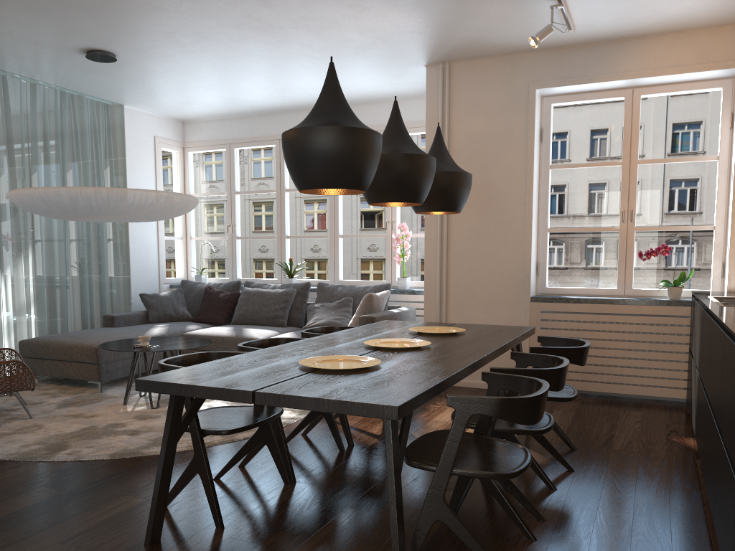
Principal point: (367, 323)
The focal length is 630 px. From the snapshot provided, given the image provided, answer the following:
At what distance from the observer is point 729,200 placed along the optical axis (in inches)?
189

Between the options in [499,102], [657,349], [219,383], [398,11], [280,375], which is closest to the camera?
[219,383]

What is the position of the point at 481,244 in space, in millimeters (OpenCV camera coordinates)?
(979, -676, 5430)

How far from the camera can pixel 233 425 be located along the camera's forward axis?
2.79 m

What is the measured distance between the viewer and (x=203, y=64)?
546 centimetres

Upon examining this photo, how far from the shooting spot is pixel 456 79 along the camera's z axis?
17.7 ft

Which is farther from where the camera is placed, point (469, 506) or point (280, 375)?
point (469, 506)

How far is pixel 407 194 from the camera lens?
3.10 metres

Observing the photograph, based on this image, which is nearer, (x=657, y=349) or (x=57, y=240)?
(x=657, y=349)

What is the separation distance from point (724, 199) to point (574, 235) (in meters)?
51.4

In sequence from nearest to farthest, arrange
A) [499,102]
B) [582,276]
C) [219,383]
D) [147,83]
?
[219,383]
[499,102]
[147,83]
[582,276]

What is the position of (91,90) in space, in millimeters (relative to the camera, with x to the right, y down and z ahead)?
(-2733, -2310, 6287)

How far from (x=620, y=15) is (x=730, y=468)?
3.44m

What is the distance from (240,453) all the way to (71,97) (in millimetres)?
4793

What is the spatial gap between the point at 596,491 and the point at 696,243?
173 ft

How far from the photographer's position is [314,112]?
252 cm

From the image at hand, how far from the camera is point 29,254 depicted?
594 centimetres

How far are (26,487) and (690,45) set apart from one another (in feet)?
17.0

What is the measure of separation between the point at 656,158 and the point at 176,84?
171ft

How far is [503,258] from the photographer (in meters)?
5.37

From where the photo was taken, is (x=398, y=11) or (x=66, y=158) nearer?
(x=398, y=11)

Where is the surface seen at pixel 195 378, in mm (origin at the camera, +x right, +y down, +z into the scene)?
(-663, 213, 2448)

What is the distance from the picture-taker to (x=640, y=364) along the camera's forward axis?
499 cm
